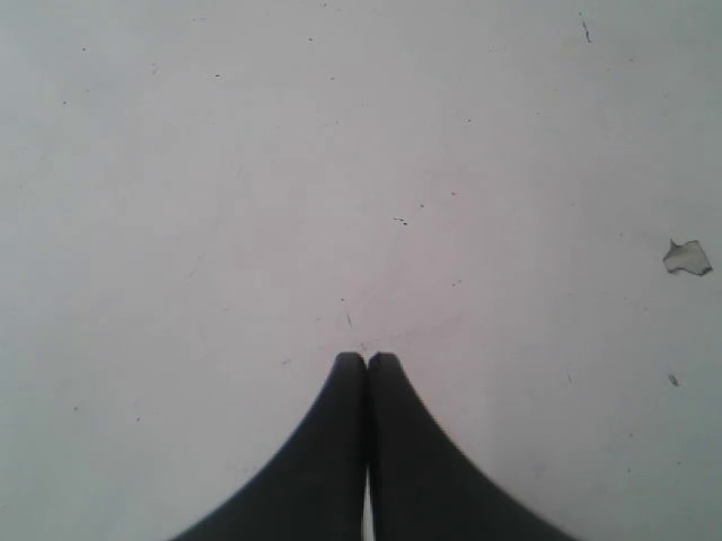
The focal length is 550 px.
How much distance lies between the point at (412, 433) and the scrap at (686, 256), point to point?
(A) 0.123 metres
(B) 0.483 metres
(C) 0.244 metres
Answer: C
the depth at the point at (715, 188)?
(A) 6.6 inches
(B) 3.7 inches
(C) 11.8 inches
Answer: C
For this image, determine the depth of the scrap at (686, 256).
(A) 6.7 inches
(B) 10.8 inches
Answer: B
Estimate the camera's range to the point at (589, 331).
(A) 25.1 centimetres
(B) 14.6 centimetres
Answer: A
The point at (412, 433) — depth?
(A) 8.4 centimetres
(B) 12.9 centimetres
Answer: A
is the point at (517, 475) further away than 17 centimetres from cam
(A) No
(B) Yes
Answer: B
